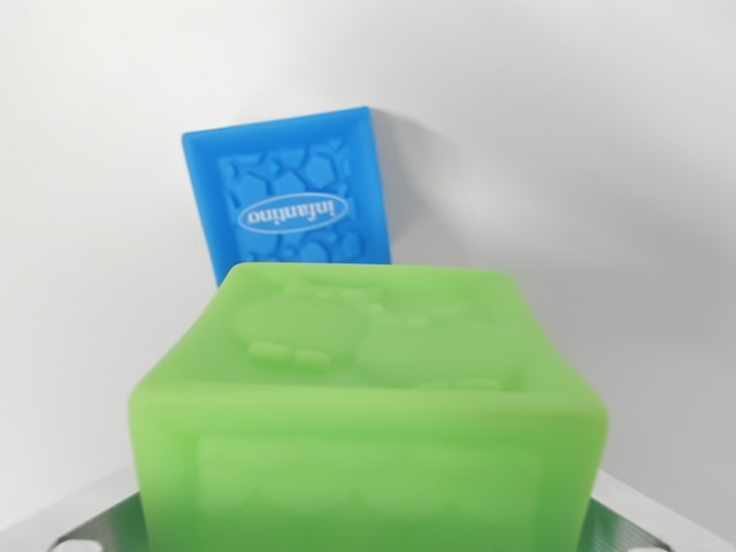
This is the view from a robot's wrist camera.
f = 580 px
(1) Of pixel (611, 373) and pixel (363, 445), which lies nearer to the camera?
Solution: Pixel (363, 445).
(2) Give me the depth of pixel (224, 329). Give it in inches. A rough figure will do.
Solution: 3 inches.
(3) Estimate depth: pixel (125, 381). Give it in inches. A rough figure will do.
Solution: 10 inches.
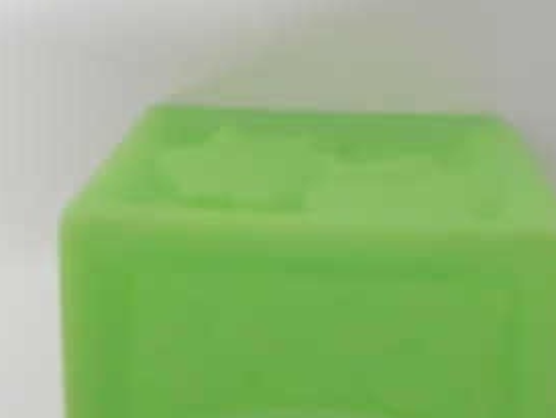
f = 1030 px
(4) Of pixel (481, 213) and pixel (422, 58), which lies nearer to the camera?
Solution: Pixel (481, 213).
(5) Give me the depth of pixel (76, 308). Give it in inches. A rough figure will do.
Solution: 4 inches.
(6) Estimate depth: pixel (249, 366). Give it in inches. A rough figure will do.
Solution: 4 inches.
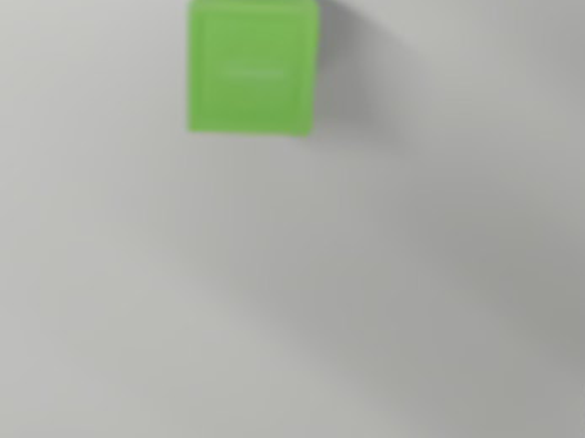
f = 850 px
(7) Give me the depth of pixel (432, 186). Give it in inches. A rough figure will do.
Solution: 19 inches.
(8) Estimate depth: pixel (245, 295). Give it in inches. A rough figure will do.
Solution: 20 inches.
